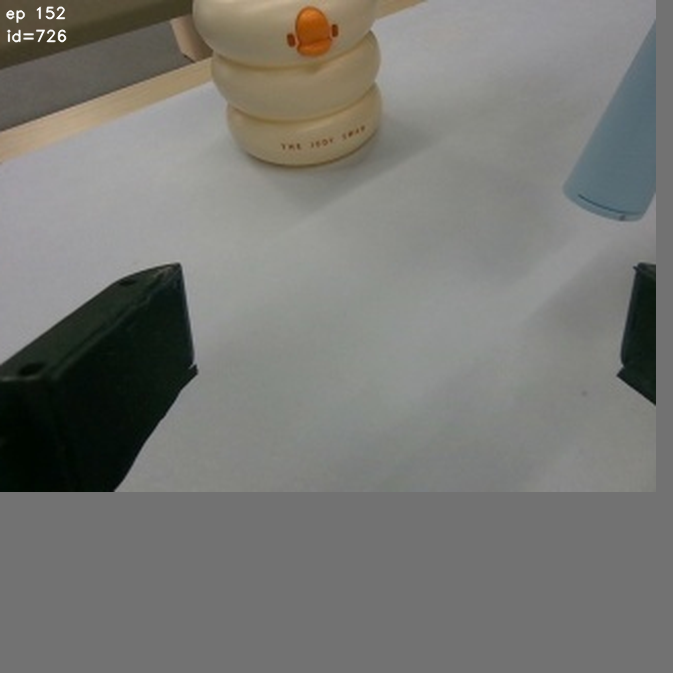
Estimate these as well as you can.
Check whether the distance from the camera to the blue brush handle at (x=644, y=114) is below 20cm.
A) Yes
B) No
A)

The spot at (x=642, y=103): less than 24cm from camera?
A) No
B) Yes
B)

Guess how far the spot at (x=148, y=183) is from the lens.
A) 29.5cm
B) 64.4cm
A)

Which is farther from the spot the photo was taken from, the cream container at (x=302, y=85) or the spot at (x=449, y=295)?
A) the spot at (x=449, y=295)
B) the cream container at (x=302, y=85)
B)

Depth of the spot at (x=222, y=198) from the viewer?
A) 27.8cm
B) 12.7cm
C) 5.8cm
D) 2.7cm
A)

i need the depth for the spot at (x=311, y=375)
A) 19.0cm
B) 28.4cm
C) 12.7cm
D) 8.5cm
A)

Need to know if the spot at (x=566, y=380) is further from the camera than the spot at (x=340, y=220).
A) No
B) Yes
A)

